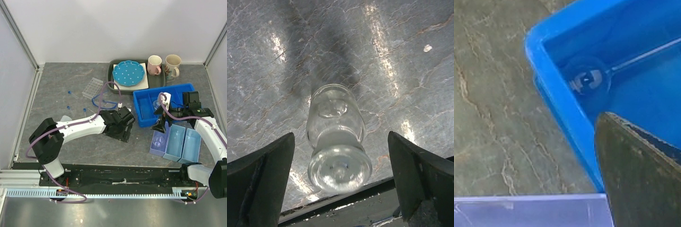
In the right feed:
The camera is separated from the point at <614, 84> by 30.3 centimeters.
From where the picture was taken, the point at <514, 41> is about 30.8 centimeters away.
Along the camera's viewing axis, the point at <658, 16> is 30.0 centimeters out.
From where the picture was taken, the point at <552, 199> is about 22.7 centimeters away.
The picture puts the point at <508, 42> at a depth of 30.7 centimeters.
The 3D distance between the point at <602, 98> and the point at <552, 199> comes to 8.9 centimeters.
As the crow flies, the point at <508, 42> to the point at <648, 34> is 9.3 centimeters.
